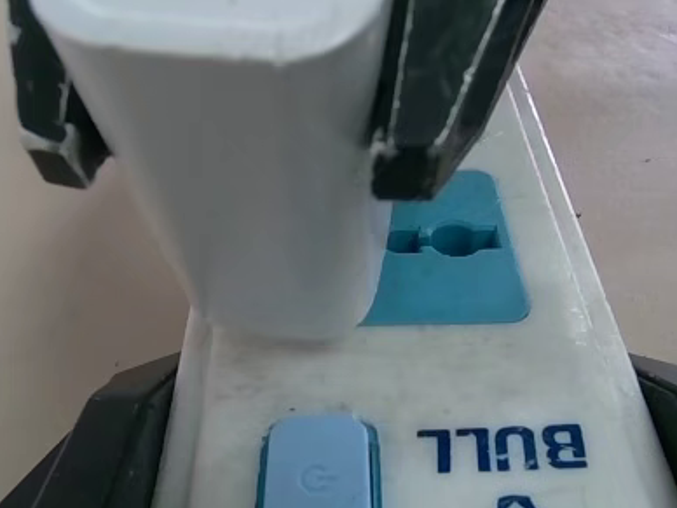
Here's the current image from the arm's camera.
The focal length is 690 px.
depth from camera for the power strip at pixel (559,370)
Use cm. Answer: Close to 8.8 cm.
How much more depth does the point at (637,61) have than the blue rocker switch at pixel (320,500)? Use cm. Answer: Depth difference is 14.3 cm.
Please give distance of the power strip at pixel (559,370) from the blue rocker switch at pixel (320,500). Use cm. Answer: Close to 3.6 cm.
